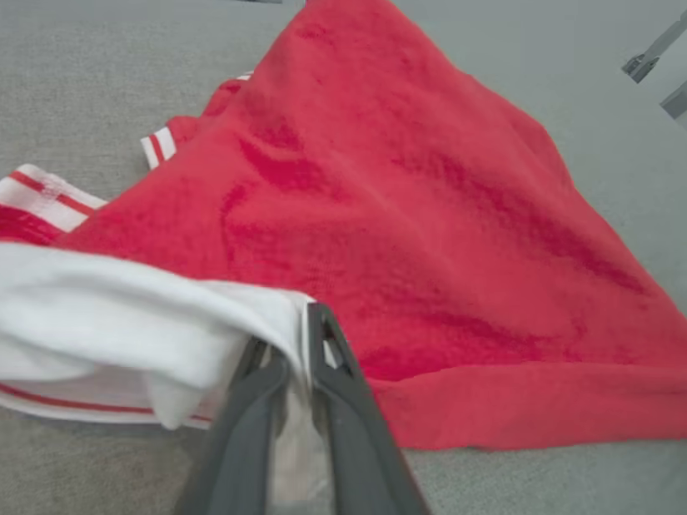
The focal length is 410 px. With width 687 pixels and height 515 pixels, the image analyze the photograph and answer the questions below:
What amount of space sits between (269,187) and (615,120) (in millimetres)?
422

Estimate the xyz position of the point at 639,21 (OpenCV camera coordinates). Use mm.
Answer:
(649, -519, 954)

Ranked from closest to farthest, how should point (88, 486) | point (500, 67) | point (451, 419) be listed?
point (88, 486), point (451, 419), point (500, 67)

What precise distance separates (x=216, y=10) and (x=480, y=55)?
248 millimetres

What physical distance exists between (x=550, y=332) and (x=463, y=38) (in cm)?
34.0

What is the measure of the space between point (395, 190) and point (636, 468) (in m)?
0.19

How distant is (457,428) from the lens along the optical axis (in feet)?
0.56

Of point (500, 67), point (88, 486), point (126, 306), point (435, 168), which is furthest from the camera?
point (500, 67)

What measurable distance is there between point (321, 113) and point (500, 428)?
0.16 metres

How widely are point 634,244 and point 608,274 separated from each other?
0.385 feet

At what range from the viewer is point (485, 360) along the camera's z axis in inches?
7.63

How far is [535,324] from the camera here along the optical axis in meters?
0.21

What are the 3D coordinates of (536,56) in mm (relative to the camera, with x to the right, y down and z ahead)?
(207, -216, 467)

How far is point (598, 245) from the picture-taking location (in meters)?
0.22

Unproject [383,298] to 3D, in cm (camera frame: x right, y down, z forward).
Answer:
(1.7, 1.7, 17.6)

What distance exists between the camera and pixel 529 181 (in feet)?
0.71

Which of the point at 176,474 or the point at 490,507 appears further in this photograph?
the point at 490,507

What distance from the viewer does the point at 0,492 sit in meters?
0.11

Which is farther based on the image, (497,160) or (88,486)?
(497,160)

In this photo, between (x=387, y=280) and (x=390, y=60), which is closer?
(x=387, y=280)

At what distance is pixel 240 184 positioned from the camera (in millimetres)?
157

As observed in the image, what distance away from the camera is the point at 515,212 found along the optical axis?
216 mm

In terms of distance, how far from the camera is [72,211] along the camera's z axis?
14.2cm
